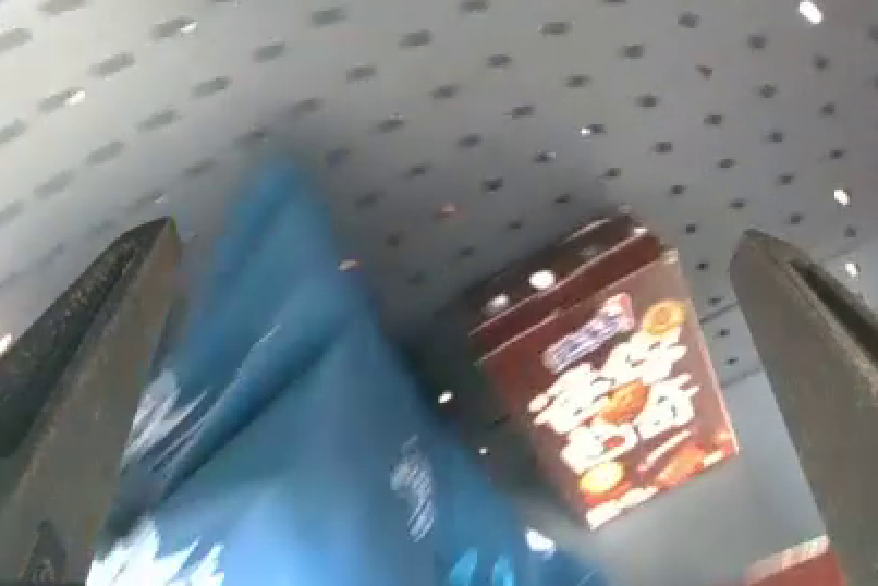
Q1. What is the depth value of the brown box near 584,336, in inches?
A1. 12.2 in

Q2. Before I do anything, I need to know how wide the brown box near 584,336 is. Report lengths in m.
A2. 0.093 m

